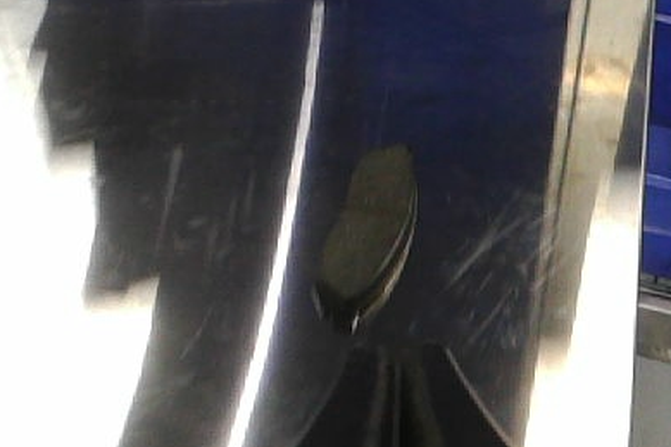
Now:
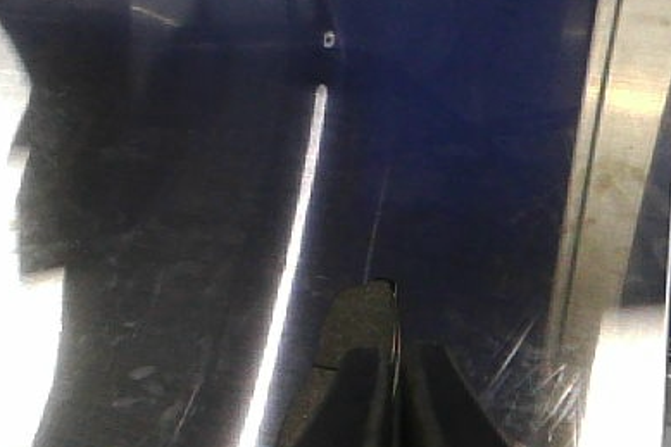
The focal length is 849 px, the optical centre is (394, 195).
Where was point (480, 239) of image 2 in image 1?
[481, 117]
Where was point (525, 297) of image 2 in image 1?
[521, 159]
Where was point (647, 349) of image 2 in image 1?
[625, 194]
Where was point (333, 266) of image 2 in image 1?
[356, 140]
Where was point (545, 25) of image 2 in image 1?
out of view
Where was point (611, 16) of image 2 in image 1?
out of view
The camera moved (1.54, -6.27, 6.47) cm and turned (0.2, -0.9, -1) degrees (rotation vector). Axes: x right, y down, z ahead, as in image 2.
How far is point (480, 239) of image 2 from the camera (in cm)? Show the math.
In image 1: (481, 117)
Lens distortion: small
Without the rotation = (481, 117) rotated by (-0.2, 0.9, 1) degrees = (496, 122)
Disparity in y = 122 - 239 = -117 px
Pixels from centre = 122 - 195 = -73 px
Depth = (focal length × move down - pixels from centre × move ahead) / disparity = (849 × (-6.27) - (-73) × 6.47) / (-117) = (-5323.23 - (-472.31)) / (-117) = -4850.92 / (-117) = 41.5 cm
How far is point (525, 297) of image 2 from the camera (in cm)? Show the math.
In image 1: (521, 159)
Lens distortion: small
Without the rotation = (521, 159) rotated by (-0.2, 0.9, 1) degrees = (535, 164)
Disparity in y = 164 - 297 = -133 px
Pixels from centre = 164 - 195 = -31 px
Depth = (focal length × move down - pixels from centre × move ahead) / disparity = (849 × (-6.27) - (-31) × 6.47) / (-133) = (-5323.23 - (-200.57)) / (-133) = -5122.66 / (-133) = 38.5 cm
